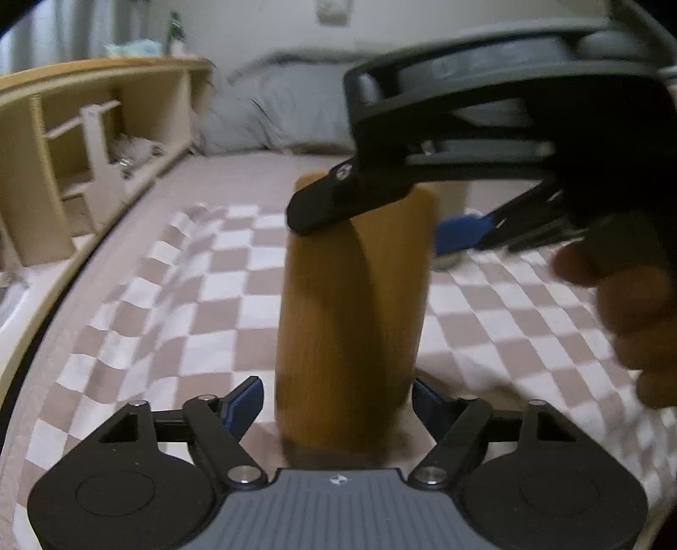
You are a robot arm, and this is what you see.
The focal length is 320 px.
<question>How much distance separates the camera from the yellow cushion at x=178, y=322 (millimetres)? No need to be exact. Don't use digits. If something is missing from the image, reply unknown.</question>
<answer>unknown</answer>
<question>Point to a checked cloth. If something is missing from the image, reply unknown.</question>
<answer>x=177, y=296</answer>
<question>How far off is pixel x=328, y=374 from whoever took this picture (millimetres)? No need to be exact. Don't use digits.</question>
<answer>One hundred nineteen millimetres</answer>
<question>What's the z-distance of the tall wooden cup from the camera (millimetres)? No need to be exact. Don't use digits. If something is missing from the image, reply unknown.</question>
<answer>One hundred fourteen millimetres</answer>
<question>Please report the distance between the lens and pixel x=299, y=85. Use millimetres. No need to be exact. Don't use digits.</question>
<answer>Seven hundred ninety-three millimetres</answer>
